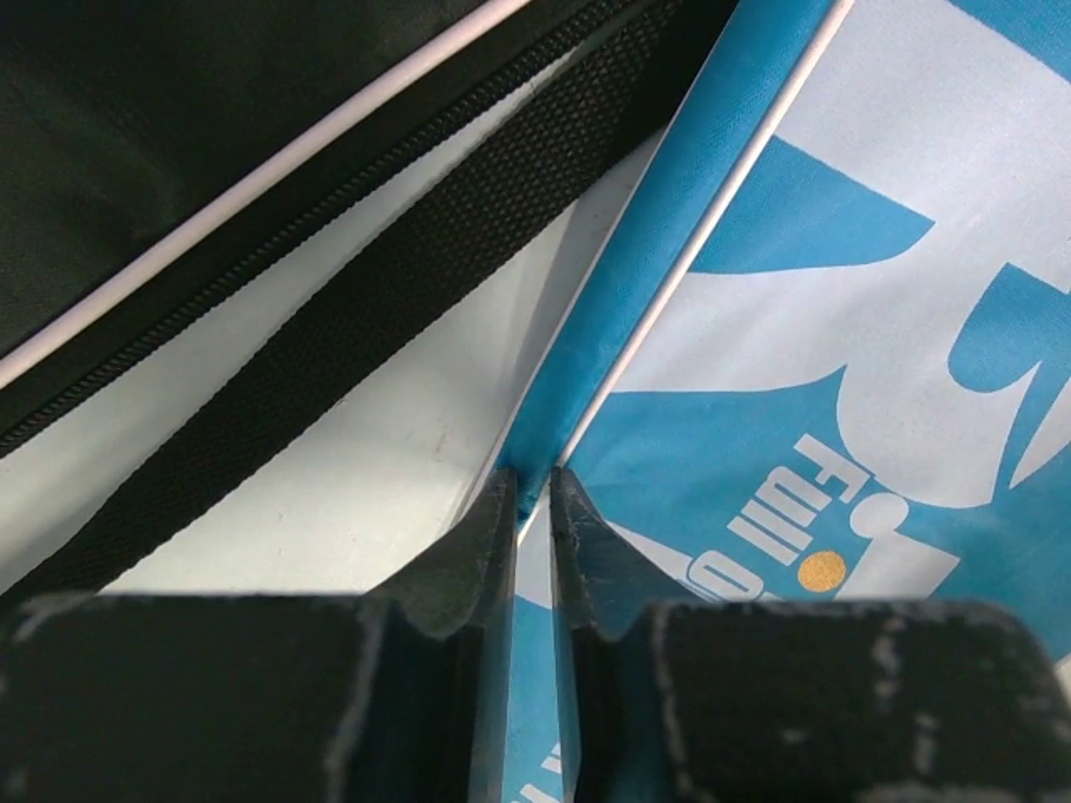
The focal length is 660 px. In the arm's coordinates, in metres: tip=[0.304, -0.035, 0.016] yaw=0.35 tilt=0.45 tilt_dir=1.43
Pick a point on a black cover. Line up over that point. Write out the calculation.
Black cover: pixel (169, 117)
Spot straight below the gripper: (533, 484)
Error right in the picture ≈ -0.054 m
Error up in the picture ≈ 0.079 m
Picture right, in the arm's axes = (cos(yaw), sin(yaw)) = (cos(0.35), sin(0.35)) = (0.939, 0.343)
Picture up, in the arm's axes = (-sin(yaw), cos(yaw)) = (-0.343, 0.939)
Move = error right × picture right + error up × picture up = -0.054 × (0.939, 0.343) + 0.079 × (-0.343, 0.939) = (-0.078, 0.056) m
Target = tip + move = (0.304, -0.035) + (-0.078, 0.056) = (0.226, 0.021) m
Length of the move = √((-0.078)² + 0.056²) = 0.096 m
Lined up to begin with (within 0.02 m)? 0.096 ≥ 0.02, so no
